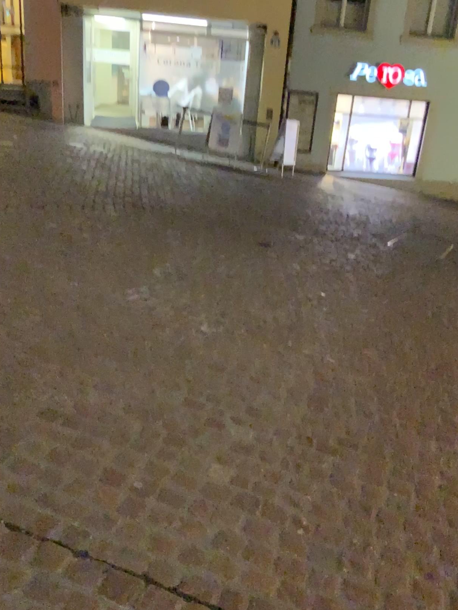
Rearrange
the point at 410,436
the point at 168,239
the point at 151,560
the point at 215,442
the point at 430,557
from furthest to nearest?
the point at 168,239
the point at 410,436
the point at 215,442
the point at 430,557
the point at 151,560

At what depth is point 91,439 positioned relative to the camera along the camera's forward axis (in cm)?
223

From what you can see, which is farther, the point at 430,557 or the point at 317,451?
the point at 317,451

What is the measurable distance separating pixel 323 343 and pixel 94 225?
223cm

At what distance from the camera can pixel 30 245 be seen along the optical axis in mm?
4177

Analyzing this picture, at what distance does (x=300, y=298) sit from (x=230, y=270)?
2.09ft

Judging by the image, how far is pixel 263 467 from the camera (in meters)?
2.25

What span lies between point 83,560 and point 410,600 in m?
0.95

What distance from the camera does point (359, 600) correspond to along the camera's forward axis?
1684mm

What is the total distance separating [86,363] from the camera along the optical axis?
111 inches

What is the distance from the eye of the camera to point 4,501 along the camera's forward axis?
185 cm

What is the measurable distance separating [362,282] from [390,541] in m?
3.19

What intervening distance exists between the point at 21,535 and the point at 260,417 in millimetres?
1169

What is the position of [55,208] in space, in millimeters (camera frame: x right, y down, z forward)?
(-1428, -793, 4922)

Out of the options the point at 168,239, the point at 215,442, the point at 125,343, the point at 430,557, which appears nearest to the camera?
the point at 430,557

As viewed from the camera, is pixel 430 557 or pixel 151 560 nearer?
pixel 151 560

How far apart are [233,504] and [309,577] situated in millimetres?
372

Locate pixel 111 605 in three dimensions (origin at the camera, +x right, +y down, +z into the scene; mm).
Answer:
(-304, 781, 1533)

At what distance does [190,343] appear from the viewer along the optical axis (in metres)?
3.22

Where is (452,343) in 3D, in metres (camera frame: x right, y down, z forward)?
(1.47, 0.26, 3.92)

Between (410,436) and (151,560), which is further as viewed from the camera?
(410,436)

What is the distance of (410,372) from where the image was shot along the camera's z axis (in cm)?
337

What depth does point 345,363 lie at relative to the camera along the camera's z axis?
10.9ft
